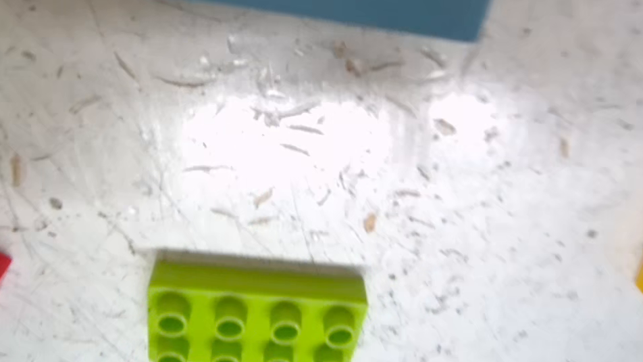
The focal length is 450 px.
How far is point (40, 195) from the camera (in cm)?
11.7
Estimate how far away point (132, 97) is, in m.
0.105
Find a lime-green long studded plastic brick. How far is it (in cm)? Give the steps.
Pixel: (233, 316)
Opposite edges: (148, 314), (361, 326)
Size in the image = √((361 − 148)² + (326 − 314)²) = 213 px
Physical size ≈ 6.0 cm
Depth = focal length × physical size / size in the image = 450 × 6.0 / 213 = 12.7 cm
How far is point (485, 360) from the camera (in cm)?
16.2
